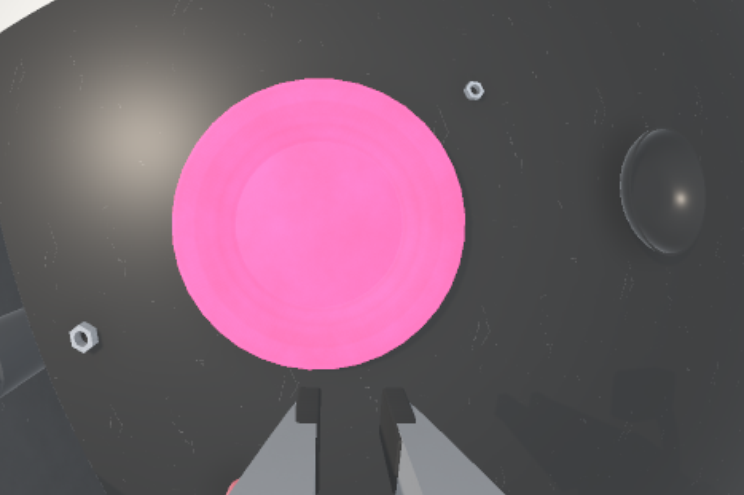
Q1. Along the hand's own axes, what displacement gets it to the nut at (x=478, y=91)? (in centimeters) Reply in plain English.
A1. 13.7 cm right, 18.6 cm up and 25.6 cm forward, relative to the hand.

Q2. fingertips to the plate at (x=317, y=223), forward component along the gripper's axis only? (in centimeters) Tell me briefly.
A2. It's 24.7 cm.

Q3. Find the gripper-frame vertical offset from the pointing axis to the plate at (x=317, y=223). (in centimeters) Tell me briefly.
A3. 5.4 cm up.

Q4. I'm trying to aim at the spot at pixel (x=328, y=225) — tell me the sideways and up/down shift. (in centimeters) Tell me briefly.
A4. Jog 0.5 cm left and 5.2 cm up.

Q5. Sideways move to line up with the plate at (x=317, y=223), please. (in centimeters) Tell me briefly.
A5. 1.5 cm left, approximately.

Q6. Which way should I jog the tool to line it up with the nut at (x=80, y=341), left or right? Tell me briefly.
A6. That's left.

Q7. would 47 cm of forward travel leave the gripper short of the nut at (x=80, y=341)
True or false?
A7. False

